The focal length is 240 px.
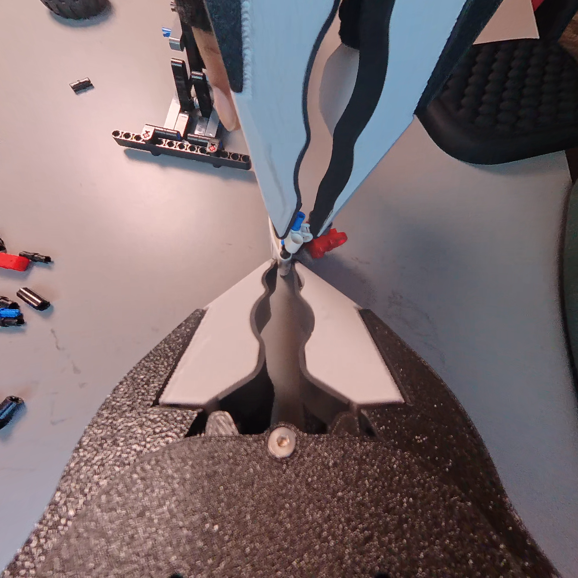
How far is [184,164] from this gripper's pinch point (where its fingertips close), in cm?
12.1

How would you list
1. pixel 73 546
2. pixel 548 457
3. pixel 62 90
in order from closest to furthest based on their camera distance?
pixel 73 546, pixel 548 457, pixel 62 90

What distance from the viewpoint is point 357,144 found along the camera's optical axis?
0.092 meters

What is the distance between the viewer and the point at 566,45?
153.6 centimetres

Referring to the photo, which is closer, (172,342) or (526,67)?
(172,342)

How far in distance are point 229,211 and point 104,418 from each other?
0.149 metres

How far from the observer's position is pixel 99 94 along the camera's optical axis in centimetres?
20.3

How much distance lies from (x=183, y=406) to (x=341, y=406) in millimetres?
42

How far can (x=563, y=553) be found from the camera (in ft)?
0.423

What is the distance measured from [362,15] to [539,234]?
21.6 cm

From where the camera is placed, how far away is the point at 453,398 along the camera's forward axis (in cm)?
6.5

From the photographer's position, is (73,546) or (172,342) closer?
(73,546)

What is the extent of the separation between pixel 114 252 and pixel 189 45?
16.2 centimetres

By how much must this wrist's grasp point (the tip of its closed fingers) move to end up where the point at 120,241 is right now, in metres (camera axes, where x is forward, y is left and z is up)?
(0.012, 0.115, 0.018)

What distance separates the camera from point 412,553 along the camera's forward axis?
39 millimetres

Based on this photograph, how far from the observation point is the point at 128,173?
182 millimetres

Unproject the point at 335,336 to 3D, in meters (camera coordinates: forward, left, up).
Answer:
(0.085, -0.016, -0.017)

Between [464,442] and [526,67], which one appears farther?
[526,67]

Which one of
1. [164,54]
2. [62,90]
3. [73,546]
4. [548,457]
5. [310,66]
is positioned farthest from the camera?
[164,54]

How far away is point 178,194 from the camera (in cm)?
18.0

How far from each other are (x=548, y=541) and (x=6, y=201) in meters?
0.389

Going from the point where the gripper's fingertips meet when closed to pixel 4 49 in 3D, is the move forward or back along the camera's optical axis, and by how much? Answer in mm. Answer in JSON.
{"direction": "forward", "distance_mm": 57}

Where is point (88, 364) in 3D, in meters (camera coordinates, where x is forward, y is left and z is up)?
(0.140, 0.116, -0.044)

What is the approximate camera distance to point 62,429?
0.130 m

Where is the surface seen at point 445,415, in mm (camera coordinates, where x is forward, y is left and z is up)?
(61, -40, -32)

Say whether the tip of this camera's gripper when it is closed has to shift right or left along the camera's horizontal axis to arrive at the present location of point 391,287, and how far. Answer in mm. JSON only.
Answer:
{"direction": "right", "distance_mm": 72}

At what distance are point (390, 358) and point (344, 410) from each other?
0.023 metres
